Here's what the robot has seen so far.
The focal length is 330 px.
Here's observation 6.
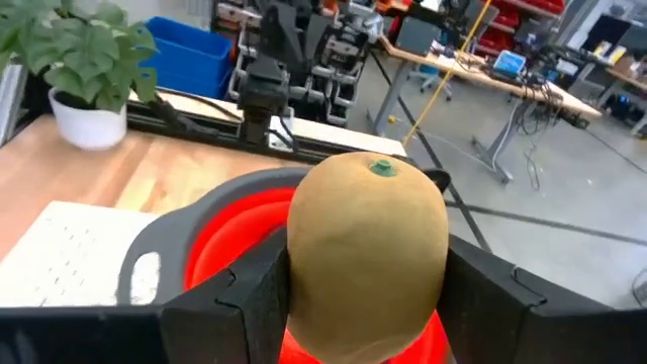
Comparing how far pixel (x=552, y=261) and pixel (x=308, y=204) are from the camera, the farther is pixel (x=552, y=261).
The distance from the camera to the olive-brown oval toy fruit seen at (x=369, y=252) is 3.2 inches.
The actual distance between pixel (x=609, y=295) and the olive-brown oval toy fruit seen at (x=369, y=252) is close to 105.5 inches.
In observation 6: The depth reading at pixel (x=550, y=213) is 102.3 inches.
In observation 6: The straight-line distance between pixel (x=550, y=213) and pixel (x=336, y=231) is 122.4 inches.
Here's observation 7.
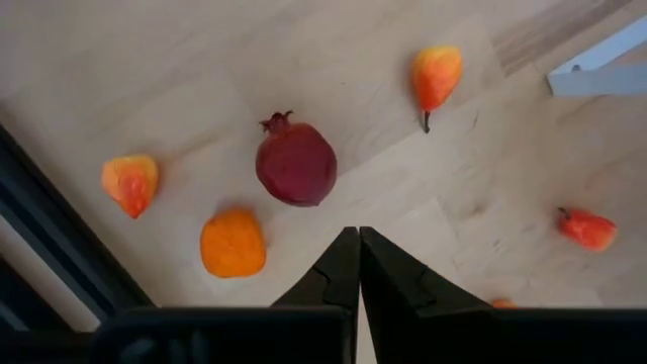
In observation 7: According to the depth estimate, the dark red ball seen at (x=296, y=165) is 6.8 inches from the camera.
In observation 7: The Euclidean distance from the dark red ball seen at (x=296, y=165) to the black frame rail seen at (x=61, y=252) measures 5.9 inches.
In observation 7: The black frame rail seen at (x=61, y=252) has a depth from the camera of 7.5 inches.
